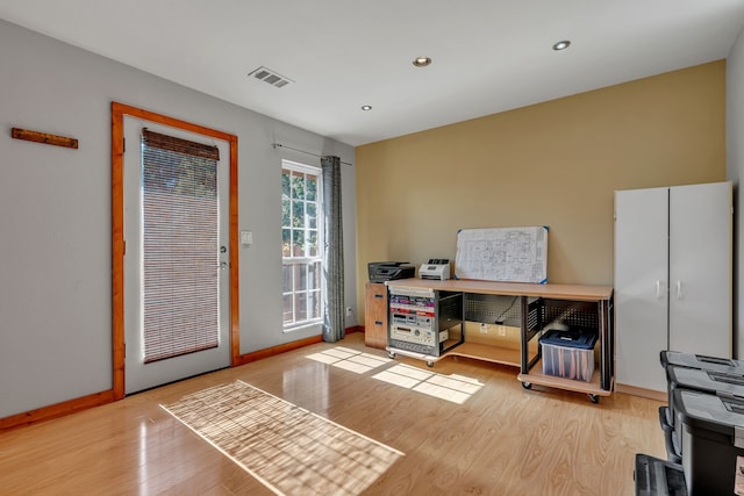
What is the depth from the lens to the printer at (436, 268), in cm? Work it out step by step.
Edges: (418, 269), (451, 269)
Physical span across the view ≈ 35.0 cm
Span in pixels = 451 - 418 = 33 px
Focal length ≈ 340 px
Depth = focal length · physical span / span in pixels = 340 · 35.0 / 33 = 360.6 cm
